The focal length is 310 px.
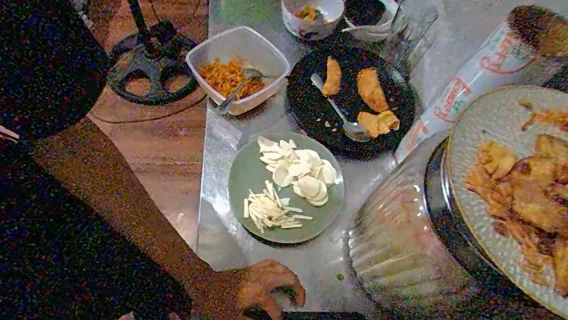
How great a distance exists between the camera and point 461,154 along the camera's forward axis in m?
0.27

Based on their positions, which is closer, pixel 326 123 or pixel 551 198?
pixel 551 198

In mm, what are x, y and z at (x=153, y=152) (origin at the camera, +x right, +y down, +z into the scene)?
(-245, -13, 585)

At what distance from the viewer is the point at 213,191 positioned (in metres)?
0.57

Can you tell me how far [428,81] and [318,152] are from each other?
0.32 metres

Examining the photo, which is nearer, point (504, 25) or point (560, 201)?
point (560, 201)

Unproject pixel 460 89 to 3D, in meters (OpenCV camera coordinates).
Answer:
(0.248, -0.098, 0.439)

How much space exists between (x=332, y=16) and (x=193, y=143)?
1.528 ft

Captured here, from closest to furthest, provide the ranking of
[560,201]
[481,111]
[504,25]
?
[560,201] < [481,111] < [504,25]

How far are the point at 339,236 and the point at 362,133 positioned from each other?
0.21 m

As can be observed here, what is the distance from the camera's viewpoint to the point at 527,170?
0.27 m

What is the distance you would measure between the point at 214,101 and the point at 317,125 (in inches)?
8.42

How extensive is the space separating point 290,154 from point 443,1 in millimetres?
426

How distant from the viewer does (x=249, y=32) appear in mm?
648

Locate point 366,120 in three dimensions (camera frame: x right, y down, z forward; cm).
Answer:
(17.1, -8.2, 64.7)

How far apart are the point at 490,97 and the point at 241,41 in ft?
1.68

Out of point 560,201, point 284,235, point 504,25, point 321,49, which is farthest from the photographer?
point 321,49

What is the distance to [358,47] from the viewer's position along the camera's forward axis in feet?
2.40

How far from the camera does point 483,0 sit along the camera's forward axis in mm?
538

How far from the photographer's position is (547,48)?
33.2 centimetres

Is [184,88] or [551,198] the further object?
[184,88]

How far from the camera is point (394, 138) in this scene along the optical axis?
611 millimetres

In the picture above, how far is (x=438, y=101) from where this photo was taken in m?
0.49
